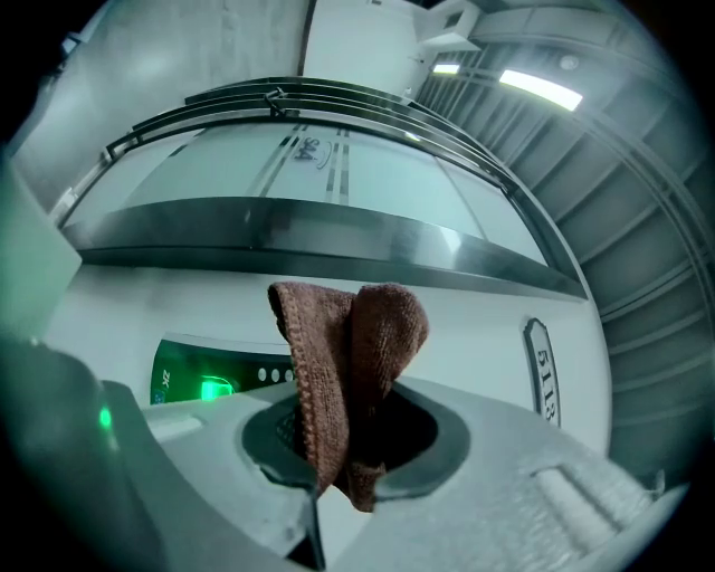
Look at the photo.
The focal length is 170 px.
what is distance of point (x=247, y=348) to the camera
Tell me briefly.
Roughly 10.2 centimeters.

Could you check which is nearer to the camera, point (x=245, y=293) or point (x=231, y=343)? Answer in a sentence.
That would be point (x=231, y=343).

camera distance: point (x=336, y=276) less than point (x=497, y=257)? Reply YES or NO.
YES

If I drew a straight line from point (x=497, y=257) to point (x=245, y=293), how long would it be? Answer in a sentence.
It's about 35.8 centimeters.

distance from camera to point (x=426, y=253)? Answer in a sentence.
That's 18.5 centimeters.

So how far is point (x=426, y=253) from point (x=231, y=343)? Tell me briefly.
Estimated: 20.4 centimeters.

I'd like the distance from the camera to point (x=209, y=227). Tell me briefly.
Close to 13.2 centimeters.

